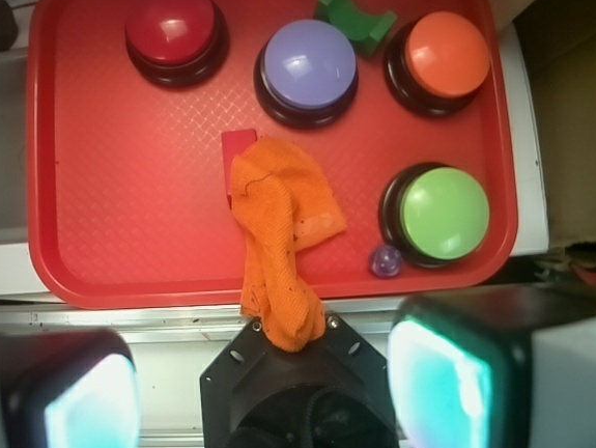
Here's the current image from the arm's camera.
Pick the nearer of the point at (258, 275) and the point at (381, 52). the point at (258, 275)
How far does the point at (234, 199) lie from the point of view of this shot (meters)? 0.272 m
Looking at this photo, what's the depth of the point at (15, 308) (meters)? 0.289 m
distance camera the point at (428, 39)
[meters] 0.274 m
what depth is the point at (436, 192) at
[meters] 0.273 m
